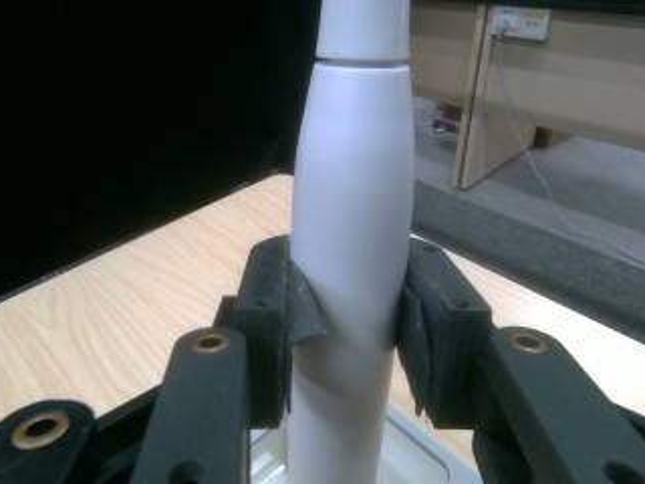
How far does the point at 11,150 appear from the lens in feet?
1.924

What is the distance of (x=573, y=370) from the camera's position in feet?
0.212

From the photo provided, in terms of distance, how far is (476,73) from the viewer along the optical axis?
1.554 meters

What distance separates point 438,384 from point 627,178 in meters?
2.224

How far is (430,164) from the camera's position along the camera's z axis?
203.2cm

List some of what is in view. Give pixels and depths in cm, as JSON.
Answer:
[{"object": "toothbrush handle", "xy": [349, 263], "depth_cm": 8.7}]

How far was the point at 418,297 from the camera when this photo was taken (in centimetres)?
8.7

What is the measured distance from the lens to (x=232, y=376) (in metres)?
0.061

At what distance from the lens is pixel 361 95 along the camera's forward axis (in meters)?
0.076

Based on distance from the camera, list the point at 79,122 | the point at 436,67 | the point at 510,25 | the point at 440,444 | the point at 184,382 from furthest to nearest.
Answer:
the point at 436,67
the point at 510,25
the point at 79,122
the point at 440,444
the point at 184,382

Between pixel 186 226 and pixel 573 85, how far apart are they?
1.355m

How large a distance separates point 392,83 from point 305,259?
3.7cm

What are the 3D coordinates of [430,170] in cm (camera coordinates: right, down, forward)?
(48.1, -32.1, 198.7)

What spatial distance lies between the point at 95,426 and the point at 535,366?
6.3 centimetres

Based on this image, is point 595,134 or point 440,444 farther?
point 595,134

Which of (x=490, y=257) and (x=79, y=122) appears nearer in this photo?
(x=79, y=122)

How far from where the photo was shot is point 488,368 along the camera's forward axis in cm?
7.0

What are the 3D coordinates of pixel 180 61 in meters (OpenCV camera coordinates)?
(-0.237, -0.300, 0.716)
